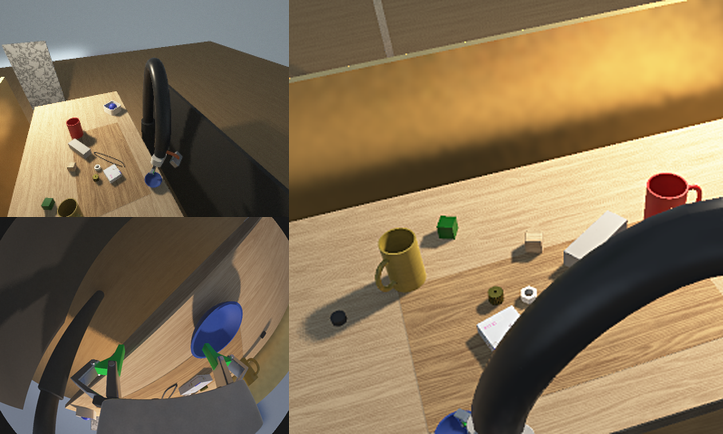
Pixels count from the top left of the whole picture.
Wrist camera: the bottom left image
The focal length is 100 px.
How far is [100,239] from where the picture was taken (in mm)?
444

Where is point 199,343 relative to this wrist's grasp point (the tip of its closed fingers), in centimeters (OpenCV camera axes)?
(4.6, 0.1, 2.0)

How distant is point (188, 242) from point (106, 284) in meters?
0.827

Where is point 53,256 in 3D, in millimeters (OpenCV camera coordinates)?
(-300, -228, 195)

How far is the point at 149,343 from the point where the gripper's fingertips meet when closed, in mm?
24

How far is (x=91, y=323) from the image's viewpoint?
0.991 metres

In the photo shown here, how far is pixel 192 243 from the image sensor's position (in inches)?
25.74

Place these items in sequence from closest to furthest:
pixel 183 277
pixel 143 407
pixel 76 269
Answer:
pixel 143 407 → pixel 76 269 → pixel 183 277

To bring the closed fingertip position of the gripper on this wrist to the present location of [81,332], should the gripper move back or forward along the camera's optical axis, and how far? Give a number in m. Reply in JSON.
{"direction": "forward", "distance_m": 0.311}

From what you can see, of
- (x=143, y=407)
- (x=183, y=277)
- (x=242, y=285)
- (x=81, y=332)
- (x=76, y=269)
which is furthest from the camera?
(x=183, y=277)

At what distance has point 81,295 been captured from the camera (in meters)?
0.804

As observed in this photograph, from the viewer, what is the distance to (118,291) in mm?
850

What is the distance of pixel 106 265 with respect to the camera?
2.301ft

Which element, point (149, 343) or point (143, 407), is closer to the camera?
point (143, 407)

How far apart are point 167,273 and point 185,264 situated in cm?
19.7

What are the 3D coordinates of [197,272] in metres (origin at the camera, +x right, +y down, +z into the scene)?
(0.057, -0.058, 0.092)

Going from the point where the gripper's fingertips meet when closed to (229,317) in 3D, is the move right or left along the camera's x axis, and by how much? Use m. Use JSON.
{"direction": "right", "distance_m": 0.083}

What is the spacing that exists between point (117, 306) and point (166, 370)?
866mm

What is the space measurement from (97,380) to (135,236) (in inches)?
35.57

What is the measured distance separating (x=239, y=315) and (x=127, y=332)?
3.536 feet

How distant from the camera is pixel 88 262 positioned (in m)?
0.564

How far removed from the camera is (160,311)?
0.110 m

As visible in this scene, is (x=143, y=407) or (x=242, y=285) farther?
(x=242, y=285)

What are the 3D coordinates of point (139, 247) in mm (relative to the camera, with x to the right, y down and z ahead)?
(-41, -615, 657)

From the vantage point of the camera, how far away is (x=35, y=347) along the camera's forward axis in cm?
35.6

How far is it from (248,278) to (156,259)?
814mm

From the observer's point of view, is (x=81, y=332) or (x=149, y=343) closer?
(x=149, y=343)
